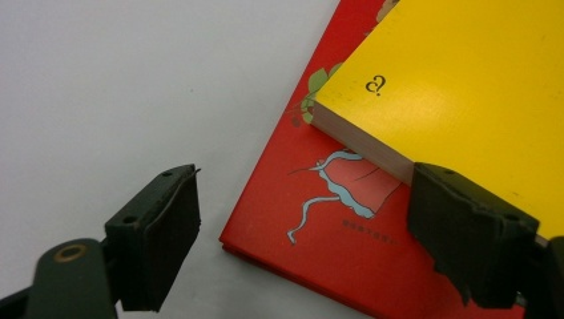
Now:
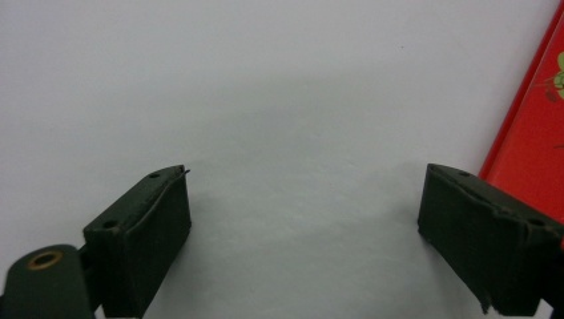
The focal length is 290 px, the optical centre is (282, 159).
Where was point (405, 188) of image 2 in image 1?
hidden
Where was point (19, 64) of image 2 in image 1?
out of view
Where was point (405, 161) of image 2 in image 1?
hidden
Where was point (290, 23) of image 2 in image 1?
[91, 85]
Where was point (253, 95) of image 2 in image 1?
[48, 170]
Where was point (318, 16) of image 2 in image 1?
[118, 72]
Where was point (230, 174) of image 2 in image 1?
[19, 258]
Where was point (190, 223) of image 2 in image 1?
on the gripper
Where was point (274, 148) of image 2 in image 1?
[63, 221]
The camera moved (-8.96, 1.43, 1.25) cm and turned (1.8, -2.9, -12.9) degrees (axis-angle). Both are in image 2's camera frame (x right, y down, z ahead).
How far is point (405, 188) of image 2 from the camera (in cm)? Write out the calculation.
Match in image 1: hidden, so can't triangulate
Depth ≈ 10.8 cm
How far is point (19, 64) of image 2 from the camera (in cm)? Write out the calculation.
Match in image 1: out of view, so can't triangulate
Depth ≈ 13.7 cm
